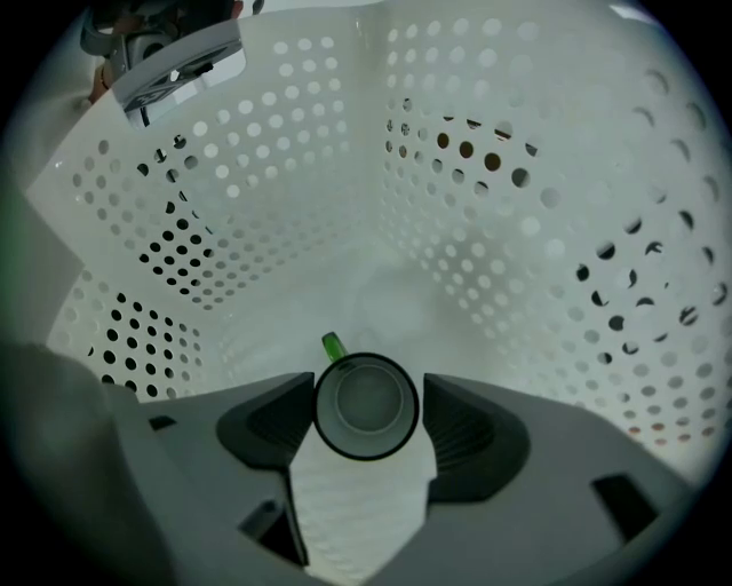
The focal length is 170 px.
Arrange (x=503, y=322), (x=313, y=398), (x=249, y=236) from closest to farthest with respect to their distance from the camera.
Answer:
1. (x=313, y=398)
2. (x=503, y=322)
3. (x=249, y=236)

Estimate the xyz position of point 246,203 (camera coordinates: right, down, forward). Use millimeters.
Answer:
(-90, -65, 105)

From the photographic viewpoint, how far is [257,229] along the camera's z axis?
124mm

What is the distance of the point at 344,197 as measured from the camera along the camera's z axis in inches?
5.78

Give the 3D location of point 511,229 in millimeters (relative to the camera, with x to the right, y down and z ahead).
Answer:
(74, -31, 71)

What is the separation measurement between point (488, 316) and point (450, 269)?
46mm

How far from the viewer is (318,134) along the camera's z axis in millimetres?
97

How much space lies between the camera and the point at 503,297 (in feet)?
0.308

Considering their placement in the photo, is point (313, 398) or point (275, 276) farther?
point (275, 276)

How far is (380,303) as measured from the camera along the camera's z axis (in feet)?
0.551

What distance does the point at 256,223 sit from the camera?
12.1 cm

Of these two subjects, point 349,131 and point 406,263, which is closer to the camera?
point 349,131

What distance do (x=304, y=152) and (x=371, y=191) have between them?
0.069 metres

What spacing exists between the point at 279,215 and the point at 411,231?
11.2 cm

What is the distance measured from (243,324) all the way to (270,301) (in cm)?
4.0

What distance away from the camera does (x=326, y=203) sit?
14.2cm

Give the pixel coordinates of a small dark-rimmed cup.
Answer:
(367,406)

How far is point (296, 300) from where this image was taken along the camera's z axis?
17.2cm
